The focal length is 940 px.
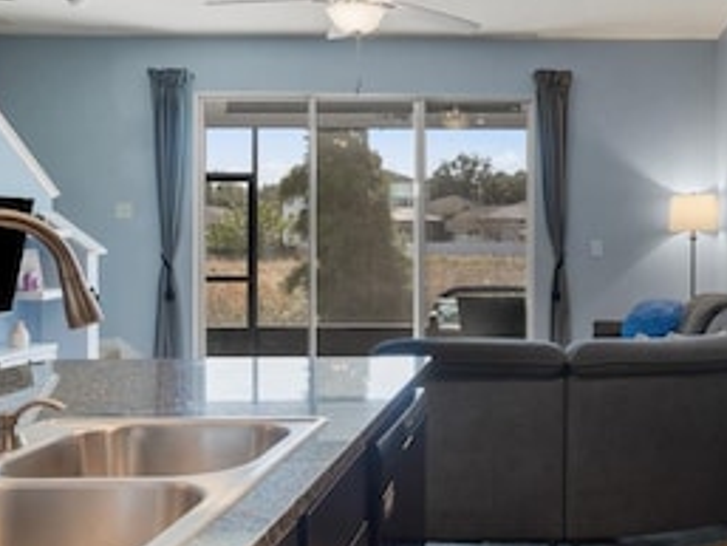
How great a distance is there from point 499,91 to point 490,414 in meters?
3.91

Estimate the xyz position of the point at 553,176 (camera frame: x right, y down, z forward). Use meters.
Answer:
(1.42, -0.72, 6.92)

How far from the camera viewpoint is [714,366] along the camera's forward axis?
140 inches

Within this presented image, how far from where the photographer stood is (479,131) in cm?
717

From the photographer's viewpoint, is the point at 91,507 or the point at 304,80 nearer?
the point at 91,507

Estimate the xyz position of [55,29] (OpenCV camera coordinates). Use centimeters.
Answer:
(-215, -177, 726)

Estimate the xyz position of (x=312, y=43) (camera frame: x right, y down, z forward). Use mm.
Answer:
(-358, -1726, 7179)

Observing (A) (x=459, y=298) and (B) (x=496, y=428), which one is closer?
(B) (x=496, y=428)

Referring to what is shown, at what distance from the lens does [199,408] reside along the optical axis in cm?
207

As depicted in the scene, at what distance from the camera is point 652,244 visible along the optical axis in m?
6.91

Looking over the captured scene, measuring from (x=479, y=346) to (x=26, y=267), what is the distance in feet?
10.7

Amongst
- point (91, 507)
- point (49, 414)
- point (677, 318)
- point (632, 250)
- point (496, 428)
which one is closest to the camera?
point (91, 507)

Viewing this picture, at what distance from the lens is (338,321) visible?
742 centimetres

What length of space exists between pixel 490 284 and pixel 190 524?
610 cm

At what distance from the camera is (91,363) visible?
281 centimetres

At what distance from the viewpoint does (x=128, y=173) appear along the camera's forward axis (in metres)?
7.45

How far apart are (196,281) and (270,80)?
1597 mm

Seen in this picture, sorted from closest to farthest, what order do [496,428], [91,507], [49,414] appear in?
[91,507]
[49,414]
[496,428]

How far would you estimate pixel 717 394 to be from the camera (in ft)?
11.7

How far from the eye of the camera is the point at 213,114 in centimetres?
745

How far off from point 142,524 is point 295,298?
19.4 feet

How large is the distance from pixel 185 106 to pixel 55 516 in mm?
6043
